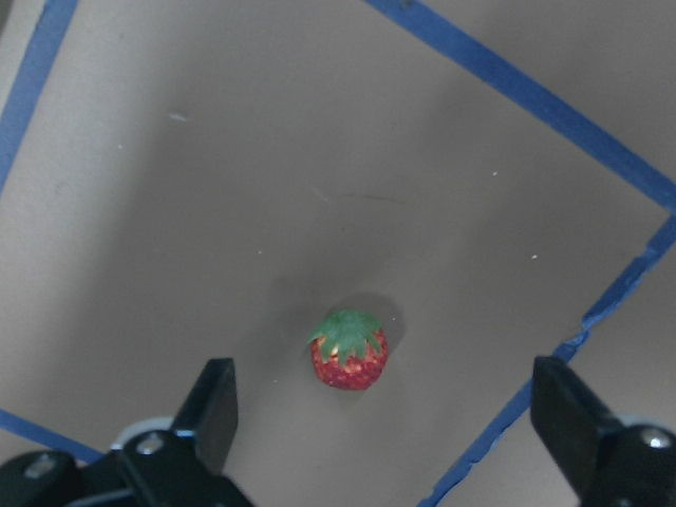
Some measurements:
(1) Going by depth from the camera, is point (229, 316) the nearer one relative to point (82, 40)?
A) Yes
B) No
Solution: B)
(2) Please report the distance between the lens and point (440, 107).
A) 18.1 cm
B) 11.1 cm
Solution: A)
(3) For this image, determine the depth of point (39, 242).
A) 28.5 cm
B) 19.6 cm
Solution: B)
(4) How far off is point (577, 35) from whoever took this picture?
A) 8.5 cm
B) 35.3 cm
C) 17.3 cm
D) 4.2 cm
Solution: C)
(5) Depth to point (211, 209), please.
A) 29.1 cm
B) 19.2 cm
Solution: B)
